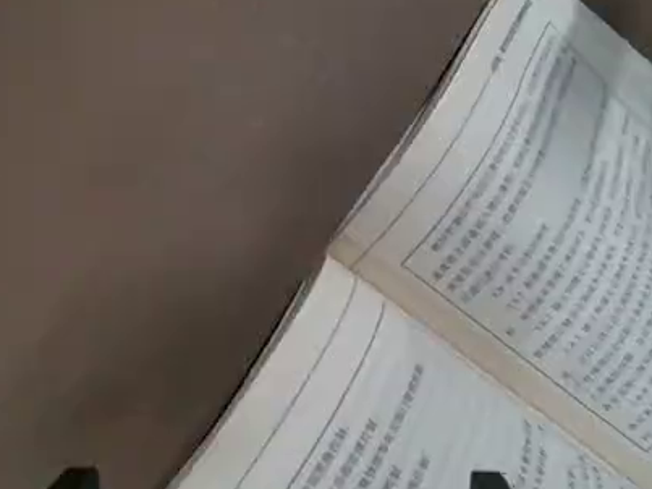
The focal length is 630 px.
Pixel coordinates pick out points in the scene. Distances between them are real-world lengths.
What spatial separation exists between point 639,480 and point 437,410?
9.9 cm

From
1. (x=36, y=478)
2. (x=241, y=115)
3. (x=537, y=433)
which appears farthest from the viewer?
(x=241, y=115)

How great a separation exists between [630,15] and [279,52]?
0.170 m

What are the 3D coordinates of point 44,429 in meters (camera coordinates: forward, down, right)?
(0.188, 0.057, -0.086)

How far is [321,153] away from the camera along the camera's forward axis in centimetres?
23.3

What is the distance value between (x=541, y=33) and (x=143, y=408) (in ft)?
0.669

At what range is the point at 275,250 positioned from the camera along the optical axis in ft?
0.724

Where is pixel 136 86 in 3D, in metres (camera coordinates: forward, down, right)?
(0.218, -0.054, -0.065)

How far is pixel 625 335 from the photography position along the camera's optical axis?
8.78 inches

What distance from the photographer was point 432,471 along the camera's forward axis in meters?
0.181

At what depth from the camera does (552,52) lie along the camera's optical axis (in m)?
0.250

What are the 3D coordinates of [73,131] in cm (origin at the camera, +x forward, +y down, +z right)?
(20.9, -3.7, -8.4)

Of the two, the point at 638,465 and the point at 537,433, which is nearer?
the point at 537,433

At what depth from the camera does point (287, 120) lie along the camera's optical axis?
0.761 feet

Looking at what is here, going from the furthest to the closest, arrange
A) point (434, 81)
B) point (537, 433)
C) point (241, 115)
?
point (434, 81) → point (241, 115) → point (537, 433)

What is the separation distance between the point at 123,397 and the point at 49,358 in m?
0.026

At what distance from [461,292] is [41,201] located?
0.142m

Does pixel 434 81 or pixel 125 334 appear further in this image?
pixel 434 81

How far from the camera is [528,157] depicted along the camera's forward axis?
22.1 centimetres

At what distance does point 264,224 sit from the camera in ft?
0.727

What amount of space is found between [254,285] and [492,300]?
82 mm

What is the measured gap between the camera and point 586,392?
22.3 cm

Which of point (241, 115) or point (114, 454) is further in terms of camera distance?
point (241, 115)
